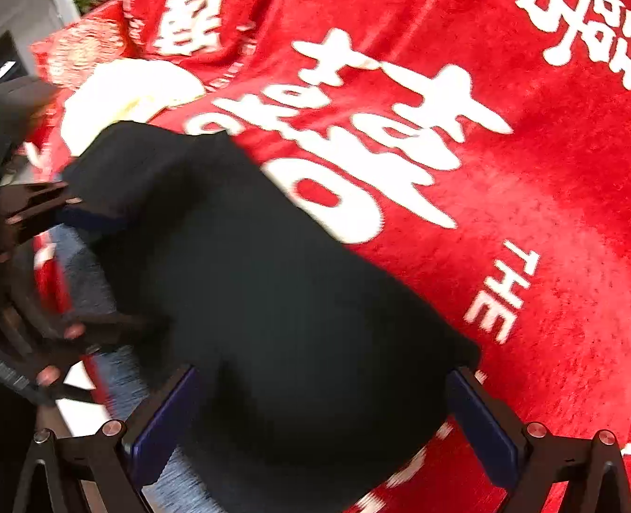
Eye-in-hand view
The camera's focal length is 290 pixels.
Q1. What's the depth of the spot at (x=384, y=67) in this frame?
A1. 0.320 m from the camera.

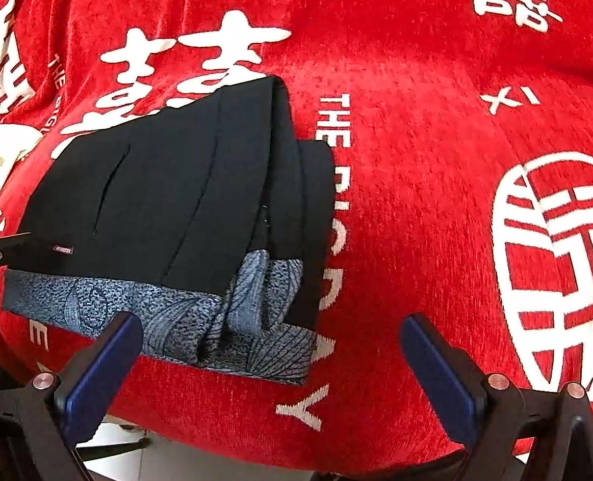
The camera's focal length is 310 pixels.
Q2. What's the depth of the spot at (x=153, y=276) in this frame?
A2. 0.166 m from the camera.

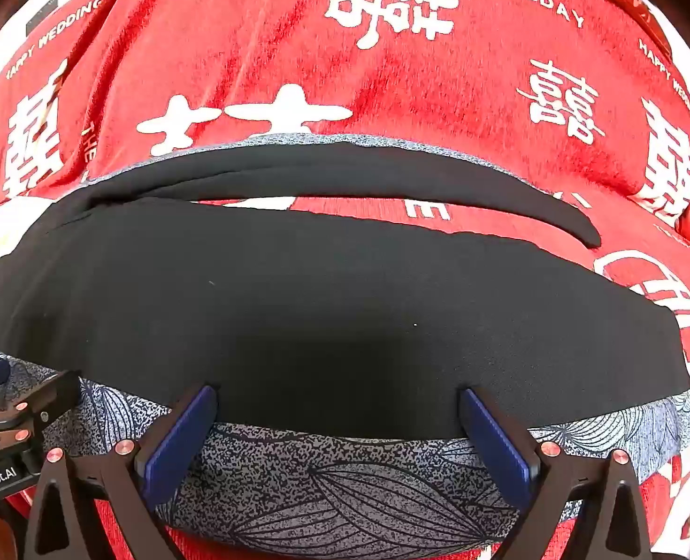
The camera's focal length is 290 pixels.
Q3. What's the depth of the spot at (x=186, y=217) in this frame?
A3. 0.168 m from the camera.

